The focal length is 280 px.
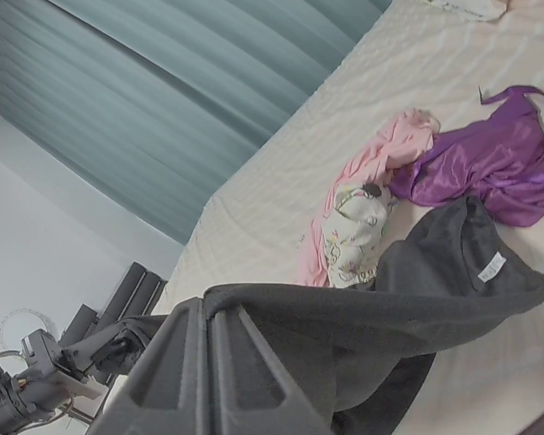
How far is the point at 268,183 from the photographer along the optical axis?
1122 millimetres

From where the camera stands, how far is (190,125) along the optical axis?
6.190ft

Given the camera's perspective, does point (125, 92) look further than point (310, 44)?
Yes

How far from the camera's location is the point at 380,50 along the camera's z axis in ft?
2.709

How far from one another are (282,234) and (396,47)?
647 mm

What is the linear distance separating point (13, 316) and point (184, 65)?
109.90 inches

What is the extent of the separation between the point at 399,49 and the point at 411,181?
0.552 metres

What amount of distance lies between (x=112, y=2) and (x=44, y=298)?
108.30 inches

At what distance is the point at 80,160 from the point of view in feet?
7.829

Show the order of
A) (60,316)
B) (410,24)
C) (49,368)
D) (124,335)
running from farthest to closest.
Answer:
(60,316) → (410,24) → (124,335) → (49,368)

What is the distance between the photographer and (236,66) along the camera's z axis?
150.9 centimetres

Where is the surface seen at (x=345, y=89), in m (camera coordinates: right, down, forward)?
(0.278, -0.439, 0.947)

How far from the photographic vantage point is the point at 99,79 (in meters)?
1.662

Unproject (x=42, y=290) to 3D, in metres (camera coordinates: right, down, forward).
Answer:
(-2.205, 0.859, 2.241)

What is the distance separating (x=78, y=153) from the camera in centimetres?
232.1

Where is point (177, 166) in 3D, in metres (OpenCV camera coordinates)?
(-0.780, -0.408, 2.231)

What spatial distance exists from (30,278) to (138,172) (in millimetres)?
1598

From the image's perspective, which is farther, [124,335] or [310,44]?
[310,44]

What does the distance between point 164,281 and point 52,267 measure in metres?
1.199

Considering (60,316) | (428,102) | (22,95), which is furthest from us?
(60,316)

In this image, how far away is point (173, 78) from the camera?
161.6cm

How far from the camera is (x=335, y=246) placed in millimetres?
470

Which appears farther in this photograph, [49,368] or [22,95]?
[22,95]
